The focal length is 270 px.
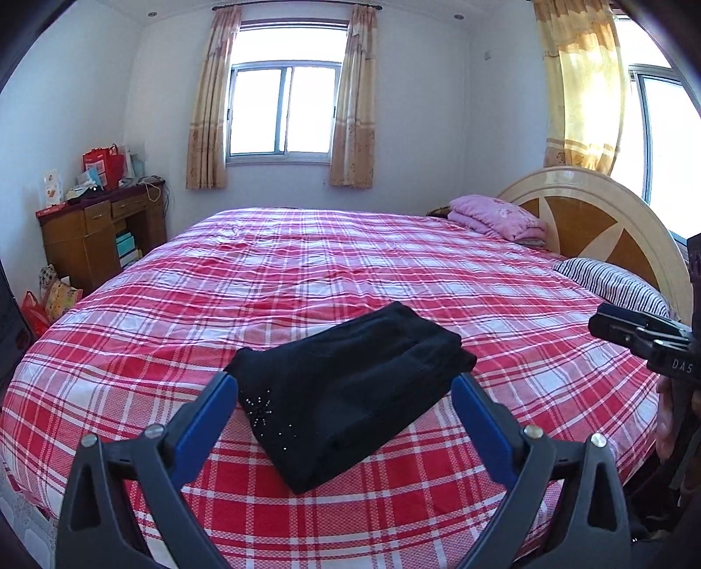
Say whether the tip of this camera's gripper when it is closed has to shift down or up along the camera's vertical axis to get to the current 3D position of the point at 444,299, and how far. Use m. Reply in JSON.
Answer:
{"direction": "up", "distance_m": 0.034}

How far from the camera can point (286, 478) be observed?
18.8cm

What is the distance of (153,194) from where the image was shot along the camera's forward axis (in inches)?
68.10

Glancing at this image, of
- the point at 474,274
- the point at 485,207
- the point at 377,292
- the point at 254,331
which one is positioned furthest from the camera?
the point at 485,207

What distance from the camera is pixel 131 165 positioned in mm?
1638

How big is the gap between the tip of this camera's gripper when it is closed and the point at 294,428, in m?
0.126

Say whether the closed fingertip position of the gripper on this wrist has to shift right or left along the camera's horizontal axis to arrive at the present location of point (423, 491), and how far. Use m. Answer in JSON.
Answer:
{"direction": "right", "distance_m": 0.077}

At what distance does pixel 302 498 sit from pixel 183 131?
2.687 metres

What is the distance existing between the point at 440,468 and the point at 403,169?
7.916 ft

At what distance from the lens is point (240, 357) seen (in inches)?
10.92

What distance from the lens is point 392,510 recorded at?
0.179 metres

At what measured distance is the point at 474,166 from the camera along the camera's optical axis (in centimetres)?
200.1

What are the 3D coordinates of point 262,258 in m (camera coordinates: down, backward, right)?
(-0.104, -0.664, -0.203)

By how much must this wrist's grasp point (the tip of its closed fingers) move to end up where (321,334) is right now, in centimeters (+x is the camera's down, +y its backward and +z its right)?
(1.0, -20.5, -2.5)

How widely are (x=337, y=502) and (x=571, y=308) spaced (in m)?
0.771

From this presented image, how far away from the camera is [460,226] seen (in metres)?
1.427

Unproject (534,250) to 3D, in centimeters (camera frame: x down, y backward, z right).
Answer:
(-24.1, -107.1, 96.1)

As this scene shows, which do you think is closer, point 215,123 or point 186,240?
point 186,240

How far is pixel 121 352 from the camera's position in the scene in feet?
0.925

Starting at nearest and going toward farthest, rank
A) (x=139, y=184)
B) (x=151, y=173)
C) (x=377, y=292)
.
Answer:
(x=377, y=292) → (x=139, y=184) → (x=151, y=173)

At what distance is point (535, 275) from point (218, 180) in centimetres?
231.4

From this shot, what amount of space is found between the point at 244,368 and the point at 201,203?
235.6cm

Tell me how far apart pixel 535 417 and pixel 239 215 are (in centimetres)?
134.7

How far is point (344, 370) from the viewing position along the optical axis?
0.291 meters

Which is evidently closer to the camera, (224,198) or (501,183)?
(501,183)

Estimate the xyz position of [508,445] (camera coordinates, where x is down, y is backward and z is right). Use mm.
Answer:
(46, -63, 52)
